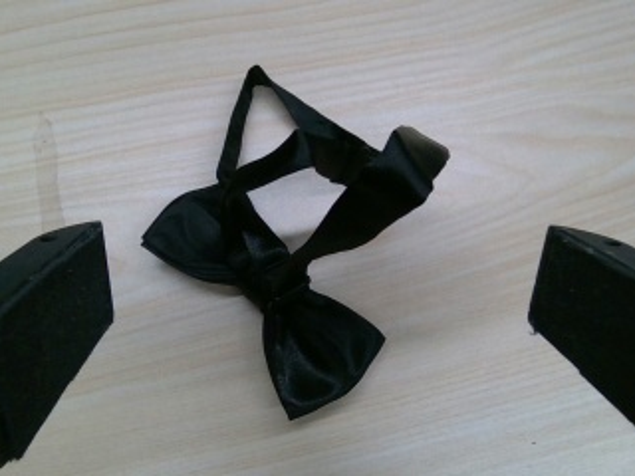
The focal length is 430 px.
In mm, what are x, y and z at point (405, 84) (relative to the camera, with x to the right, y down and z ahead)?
(43, -75, 212)

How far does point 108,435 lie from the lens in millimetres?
158

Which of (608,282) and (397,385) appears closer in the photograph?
(608,282)

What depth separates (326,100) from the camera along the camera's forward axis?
8.14 inches

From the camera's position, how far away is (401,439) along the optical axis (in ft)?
0.54

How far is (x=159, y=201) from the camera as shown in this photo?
0.19m

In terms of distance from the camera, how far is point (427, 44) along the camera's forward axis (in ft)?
0.72

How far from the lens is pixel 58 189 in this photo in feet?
0.61

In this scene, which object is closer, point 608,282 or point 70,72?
point 608,282

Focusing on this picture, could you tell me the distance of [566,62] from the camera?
222mm

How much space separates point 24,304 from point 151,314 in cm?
11.5

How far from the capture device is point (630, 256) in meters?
0.08

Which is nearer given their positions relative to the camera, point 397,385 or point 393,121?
point 397,385

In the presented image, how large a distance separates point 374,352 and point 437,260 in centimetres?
4.9

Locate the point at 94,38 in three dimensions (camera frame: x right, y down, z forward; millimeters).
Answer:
(-112, -100, 208)

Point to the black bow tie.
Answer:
(278, 288)

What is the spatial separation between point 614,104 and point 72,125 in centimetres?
26.0

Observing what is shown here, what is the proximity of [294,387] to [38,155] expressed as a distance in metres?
0.15
